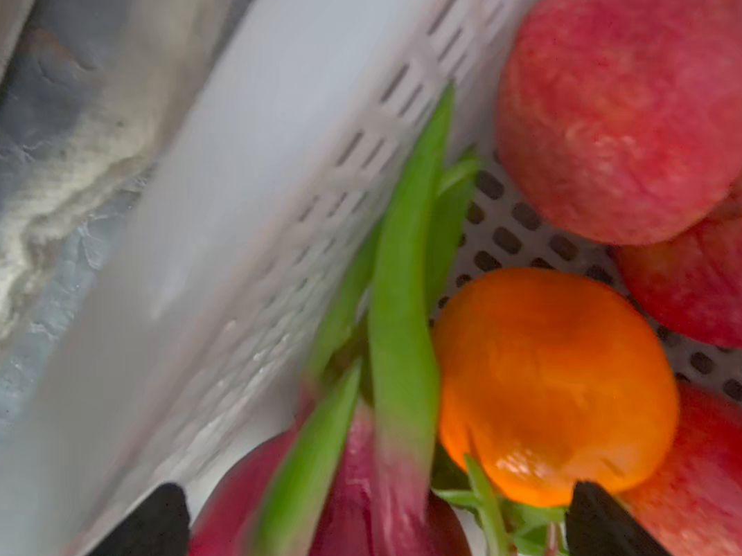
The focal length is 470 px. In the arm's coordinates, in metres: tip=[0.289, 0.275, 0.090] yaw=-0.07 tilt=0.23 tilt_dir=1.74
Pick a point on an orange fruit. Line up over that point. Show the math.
Orange fruit: at (560, 394)
Going straight down, the gripper lands at: (373, 466)
Offset right in the image ≈ 0.042 m
Offset up in the image ≈ 0.017 m
Image right, in the arm's axes = (cos(yaw), sin(yaw)) = (cos(-0.07), sin(-0.07)) = (0.998, -0.070)
Image up, in the arm's axes = (-sin(yaw), cos(yaw)) = (0.070, 0.998)
Move = offset right × image right + offset up × image up = 0.042 × (0.998, -0.070) + 0.017 × (0.070, 0.998) = (0.043, 0.014) m
Goal = tip + move = (0.289, 0.275) + (0.043, 0.014) = (0.332, 0.289) m
Distance to move = √(0.043² + 0.014²) = 0.045 m
Lined up to begin with (within 0.02 m)? 0.045 ≥ 0.02, so no
